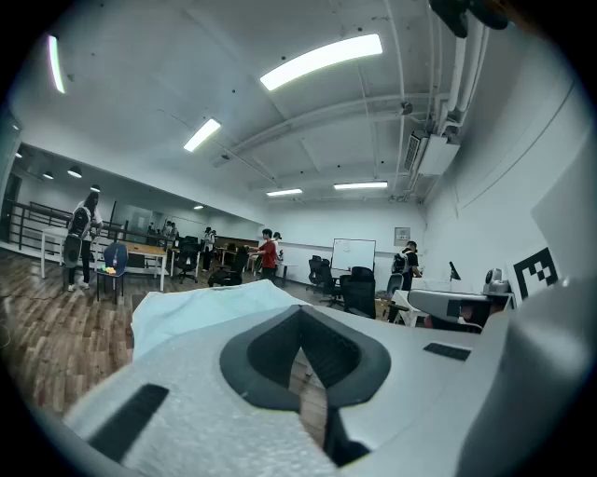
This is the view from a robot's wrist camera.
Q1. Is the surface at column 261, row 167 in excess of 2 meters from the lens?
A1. yes

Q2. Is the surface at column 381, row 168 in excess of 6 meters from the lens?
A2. no

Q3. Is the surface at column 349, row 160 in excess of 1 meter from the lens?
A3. yes

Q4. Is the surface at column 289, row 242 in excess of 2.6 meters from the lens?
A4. yes

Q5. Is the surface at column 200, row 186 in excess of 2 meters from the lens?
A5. yes

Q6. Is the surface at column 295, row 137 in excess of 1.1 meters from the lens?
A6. yes

